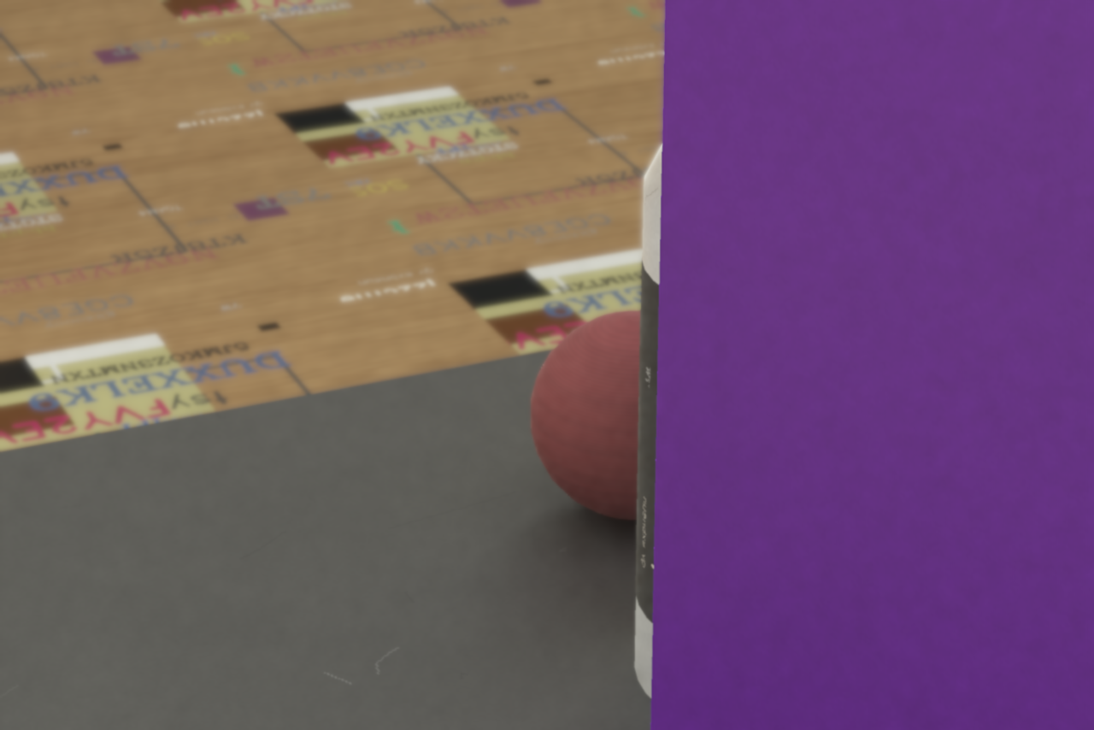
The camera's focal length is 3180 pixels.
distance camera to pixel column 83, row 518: 61 cm.
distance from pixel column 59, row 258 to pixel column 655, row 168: 201 cm.
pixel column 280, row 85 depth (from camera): 284 cm.
